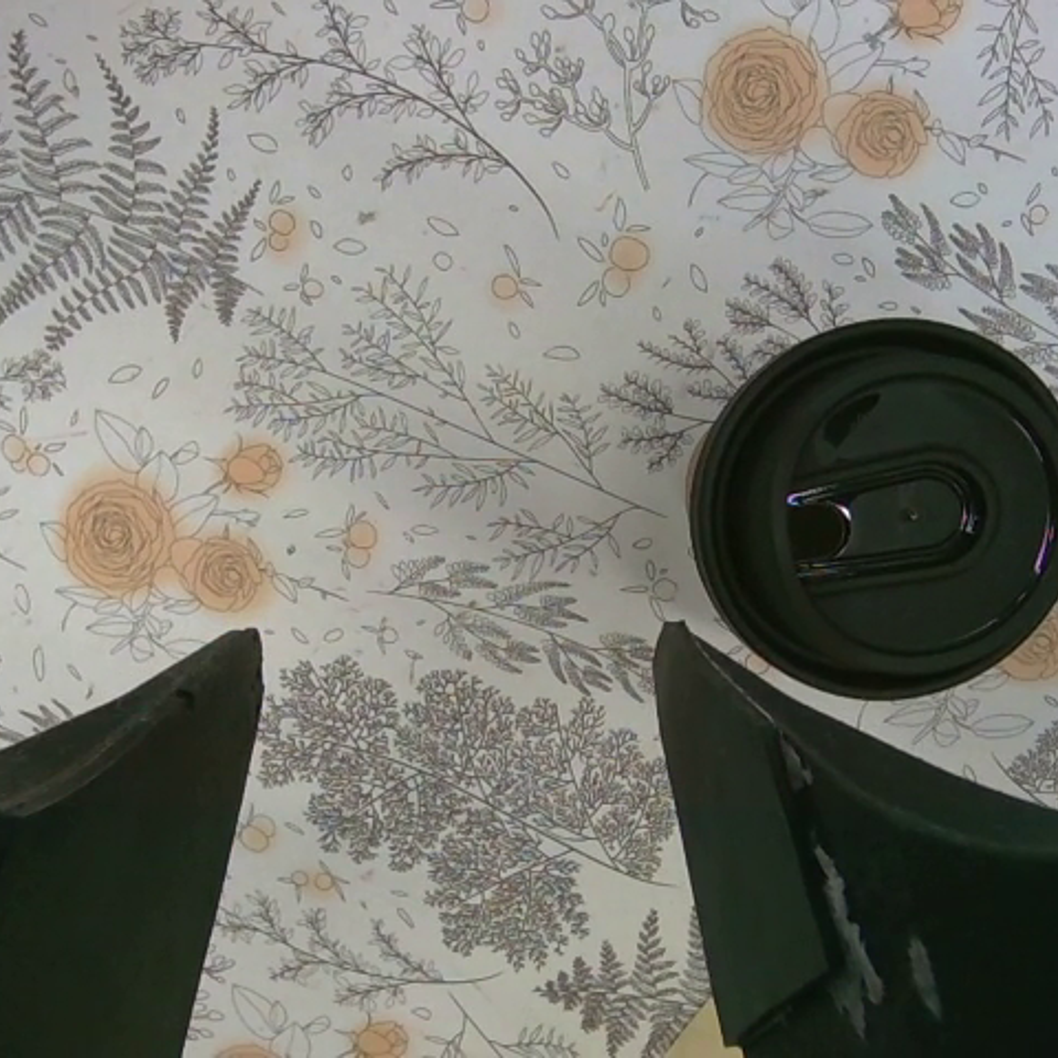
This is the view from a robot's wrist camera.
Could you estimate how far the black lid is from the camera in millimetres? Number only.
192
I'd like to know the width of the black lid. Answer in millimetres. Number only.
88
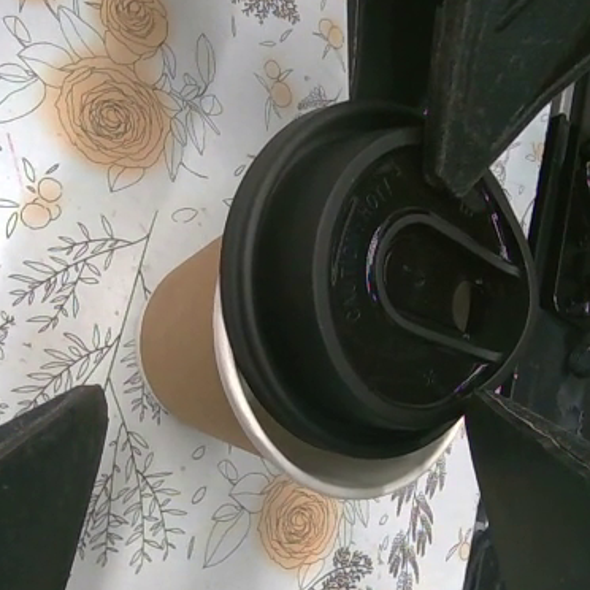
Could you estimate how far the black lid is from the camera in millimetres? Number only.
134
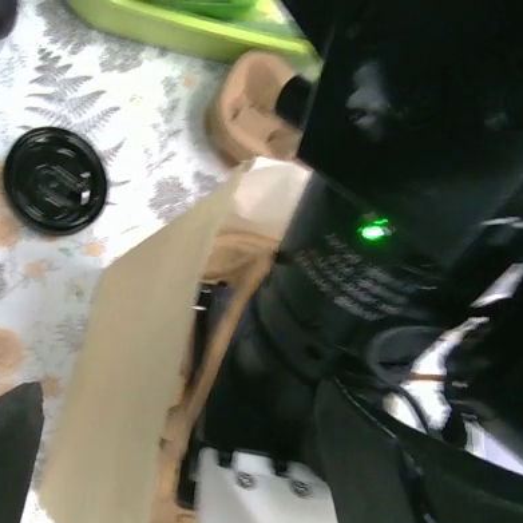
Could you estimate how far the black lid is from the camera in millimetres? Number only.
453
